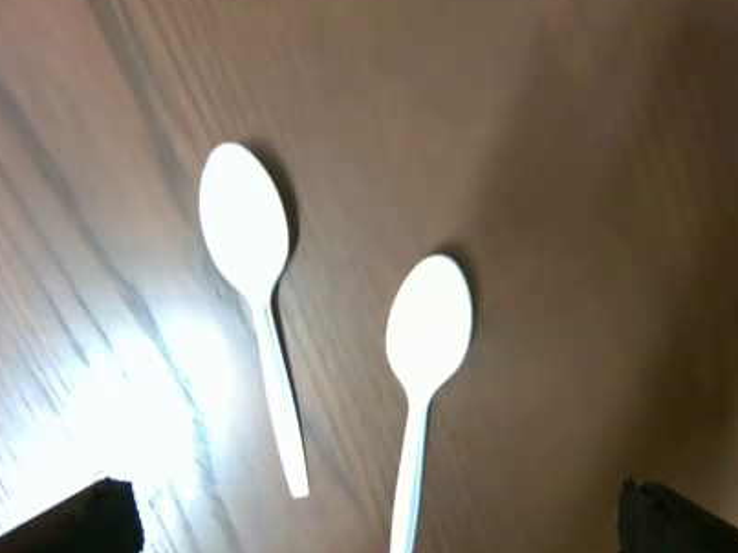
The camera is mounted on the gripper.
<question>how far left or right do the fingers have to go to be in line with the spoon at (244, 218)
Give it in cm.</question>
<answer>5.8 cm left.</answer>
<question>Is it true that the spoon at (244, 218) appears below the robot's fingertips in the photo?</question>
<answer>No.</answer>
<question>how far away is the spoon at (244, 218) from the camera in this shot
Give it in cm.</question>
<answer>26.9 cm.</answer>
